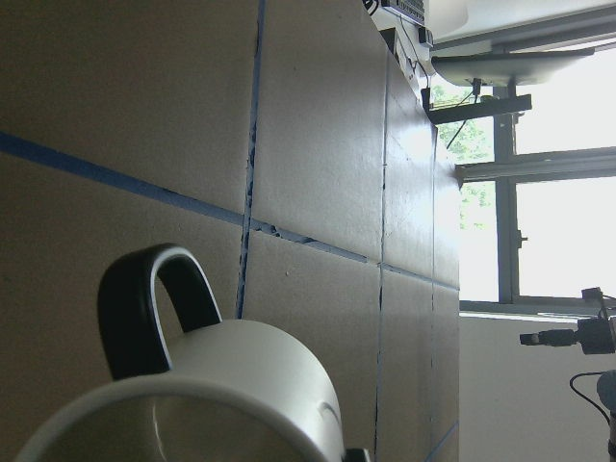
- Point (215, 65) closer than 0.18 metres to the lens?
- no
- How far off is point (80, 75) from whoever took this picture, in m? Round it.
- 0.26 metres
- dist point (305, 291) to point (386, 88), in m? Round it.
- 0.46 metres
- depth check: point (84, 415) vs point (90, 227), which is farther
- point (90, 227)
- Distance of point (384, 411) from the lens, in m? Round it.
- 0.74 metres
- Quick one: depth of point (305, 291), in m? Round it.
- 0.51 metres
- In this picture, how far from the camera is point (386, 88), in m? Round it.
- 0.80 metres
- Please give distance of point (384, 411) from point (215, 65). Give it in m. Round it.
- 0.61 metres
